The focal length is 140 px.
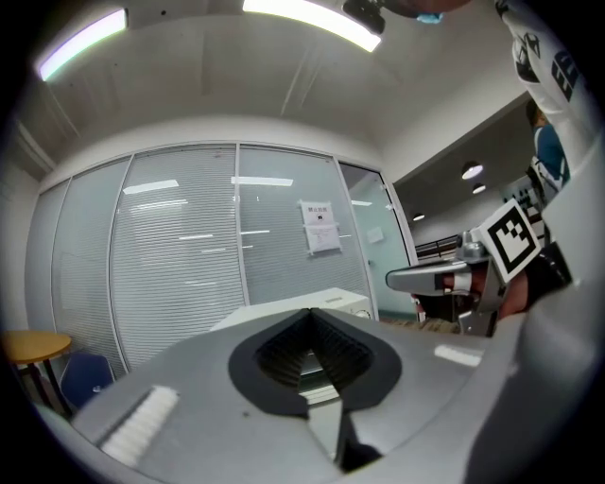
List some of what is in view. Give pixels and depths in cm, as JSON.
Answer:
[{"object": "oven", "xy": [326, 302], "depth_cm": 37.8}]

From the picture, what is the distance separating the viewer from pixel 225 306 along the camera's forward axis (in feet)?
2.634

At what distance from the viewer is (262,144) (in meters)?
1.201

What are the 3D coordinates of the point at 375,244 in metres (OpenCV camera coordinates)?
(1.137, 0.049, 2.091)

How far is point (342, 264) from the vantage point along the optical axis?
1.202 m

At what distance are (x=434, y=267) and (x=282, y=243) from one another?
0.979 m

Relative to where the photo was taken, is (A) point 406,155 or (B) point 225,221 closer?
(B) point 225,221

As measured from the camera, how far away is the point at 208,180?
965 mm

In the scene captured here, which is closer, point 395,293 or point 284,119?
point 284,119

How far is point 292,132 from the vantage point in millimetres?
1415

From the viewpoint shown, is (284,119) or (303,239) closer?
(303,239)

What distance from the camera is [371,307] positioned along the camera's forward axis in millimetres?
1192

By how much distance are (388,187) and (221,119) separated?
232.8 cm

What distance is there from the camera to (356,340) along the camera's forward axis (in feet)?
0.199

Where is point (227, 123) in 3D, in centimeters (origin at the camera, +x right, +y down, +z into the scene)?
(-80.8, -125.8, 114.9)

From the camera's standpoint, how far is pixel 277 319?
8.9 cm

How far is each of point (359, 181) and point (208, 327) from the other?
2.126 m

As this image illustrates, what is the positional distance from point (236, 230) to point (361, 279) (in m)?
1.135
